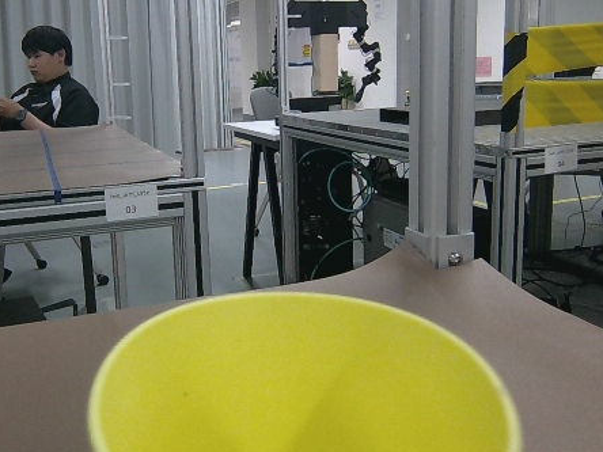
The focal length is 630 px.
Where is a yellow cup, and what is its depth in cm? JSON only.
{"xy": [277, 394], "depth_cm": 13.8}
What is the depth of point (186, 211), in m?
0.992
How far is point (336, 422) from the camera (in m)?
0.136
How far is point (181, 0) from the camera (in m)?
0.961
